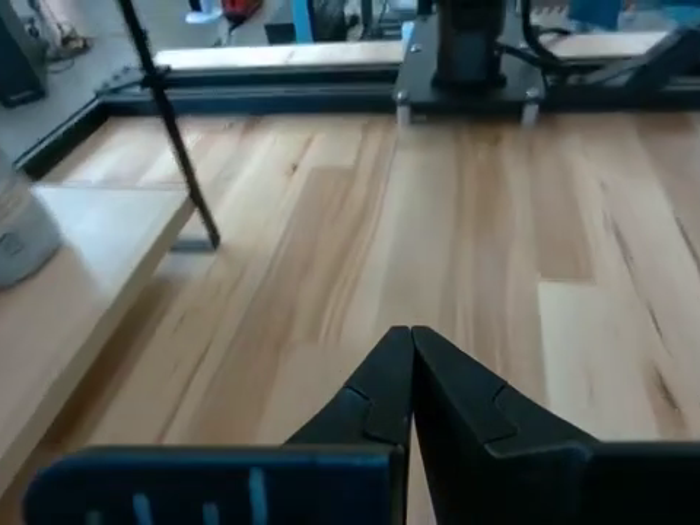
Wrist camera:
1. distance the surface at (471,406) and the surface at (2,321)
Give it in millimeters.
Best guess: 248mm.
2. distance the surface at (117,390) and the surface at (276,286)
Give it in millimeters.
Best guess: 102mm.
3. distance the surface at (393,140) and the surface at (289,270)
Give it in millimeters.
Best guess: 166mm.
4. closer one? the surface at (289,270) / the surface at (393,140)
The surface at (289,270) is closest.
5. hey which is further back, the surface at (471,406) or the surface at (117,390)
Farther: the surface at (117,390)
